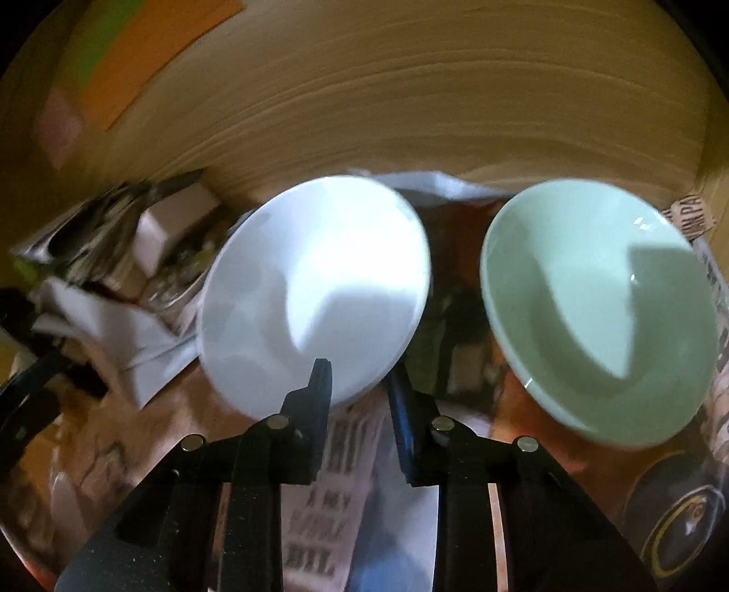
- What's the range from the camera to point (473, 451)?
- 6.7 cm
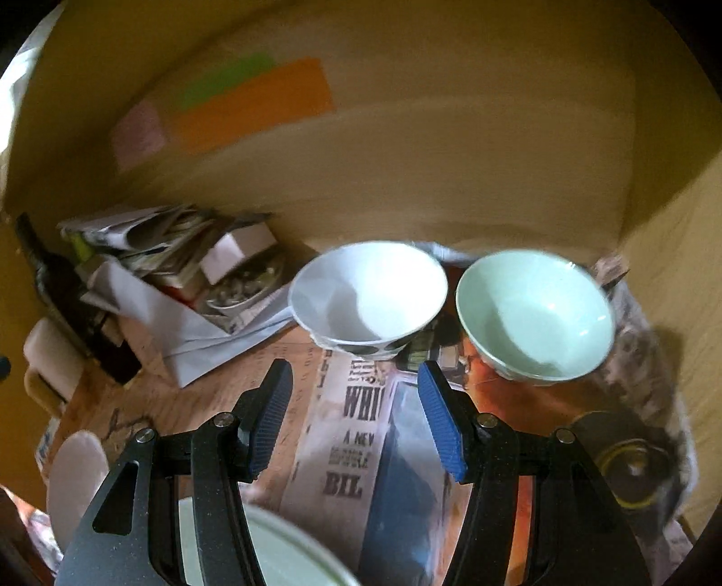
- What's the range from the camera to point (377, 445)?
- 18.8 cm
